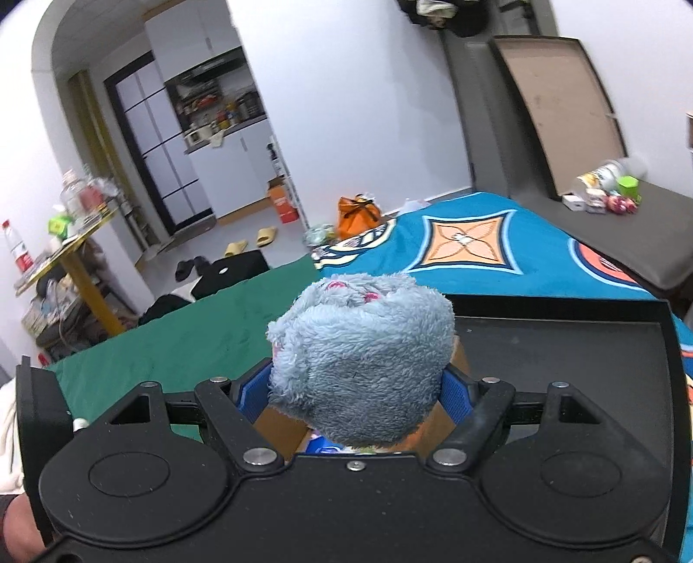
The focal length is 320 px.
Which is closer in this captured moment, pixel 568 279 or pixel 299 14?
pixel 568 279

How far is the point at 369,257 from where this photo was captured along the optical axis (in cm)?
56.3

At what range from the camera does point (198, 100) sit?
2.35 m

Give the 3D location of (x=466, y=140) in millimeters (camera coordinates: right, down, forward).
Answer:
(576, -758, 1504)

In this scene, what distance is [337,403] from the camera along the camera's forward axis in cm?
10.9

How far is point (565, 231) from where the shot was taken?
506 millimetres

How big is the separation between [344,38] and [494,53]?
0.91 metres

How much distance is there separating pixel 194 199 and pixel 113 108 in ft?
4.50

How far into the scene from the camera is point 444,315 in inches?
4.67

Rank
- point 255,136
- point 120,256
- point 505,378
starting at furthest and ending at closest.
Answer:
point 255,136 > point 120,256 > point 505,378

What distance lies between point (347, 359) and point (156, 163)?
134.42 inches

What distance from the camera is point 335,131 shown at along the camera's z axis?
137.2 cm

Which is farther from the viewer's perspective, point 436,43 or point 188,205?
point 188,205

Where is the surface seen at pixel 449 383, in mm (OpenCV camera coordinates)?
(34, 36, 111)

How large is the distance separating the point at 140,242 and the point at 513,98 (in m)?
3.26

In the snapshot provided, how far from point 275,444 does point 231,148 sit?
2.57m

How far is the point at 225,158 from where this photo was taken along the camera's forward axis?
234.3cm

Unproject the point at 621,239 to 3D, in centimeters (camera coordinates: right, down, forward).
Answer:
(47.2, -8.1, 42.8)

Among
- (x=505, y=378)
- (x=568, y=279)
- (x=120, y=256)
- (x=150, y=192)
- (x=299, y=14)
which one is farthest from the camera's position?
(x=150, y=192)

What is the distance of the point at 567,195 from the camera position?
57.5 centimetres

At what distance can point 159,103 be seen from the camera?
2.29 meters

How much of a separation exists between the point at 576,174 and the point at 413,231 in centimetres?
42.9

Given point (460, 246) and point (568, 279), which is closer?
point (568, 279)
